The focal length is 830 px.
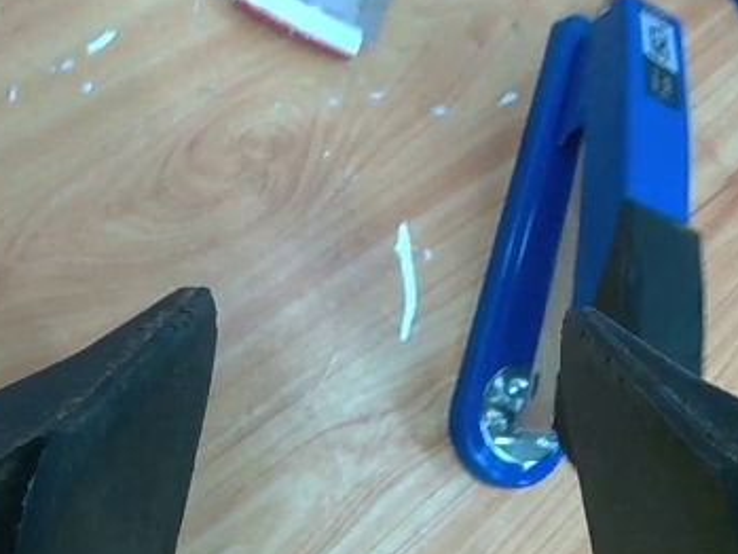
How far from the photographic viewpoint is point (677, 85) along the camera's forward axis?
235 millimetres

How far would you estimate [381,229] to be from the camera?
0.241 metres

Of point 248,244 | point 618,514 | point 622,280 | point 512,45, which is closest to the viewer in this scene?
point 618,514

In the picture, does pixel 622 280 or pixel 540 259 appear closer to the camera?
pixel 622 280

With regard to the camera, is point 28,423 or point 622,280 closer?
point 28,423

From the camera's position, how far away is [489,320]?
243 mm

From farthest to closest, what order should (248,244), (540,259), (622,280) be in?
1. (540,259)
2. (248,244)
3. (622,280)

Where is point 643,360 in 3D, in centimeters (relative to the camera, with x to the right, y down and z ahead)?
(3.8, 1.1, 11.3)

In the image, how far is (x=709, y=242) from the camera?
287 millimetres

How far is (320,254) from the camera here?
23.3 centimetres

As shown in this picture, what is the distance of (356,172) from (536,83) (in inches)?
2.90

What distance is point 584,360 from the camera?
13.2 cm

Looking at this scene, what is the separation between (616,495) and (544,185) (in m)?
0.151

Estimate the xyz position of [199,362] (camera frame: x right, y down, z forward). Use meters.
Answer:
(-0.028, 0.014, 0.141)

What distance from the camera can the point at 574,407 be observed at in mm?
139

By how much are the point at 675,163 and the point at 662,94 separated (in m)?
0.024

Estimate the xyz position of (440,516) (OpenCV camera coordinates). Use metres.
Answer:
(0.020, 0.067, 0.236)

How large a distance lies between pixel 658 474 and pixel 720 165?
22.9 cm

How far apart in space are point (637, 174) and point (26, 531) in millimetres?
177

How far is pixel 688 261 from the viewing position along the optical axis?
0.205 meters

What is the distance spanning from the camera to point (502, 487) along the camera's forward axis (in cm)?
24.0

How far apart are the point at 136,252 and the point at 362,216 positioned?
0.064 metres
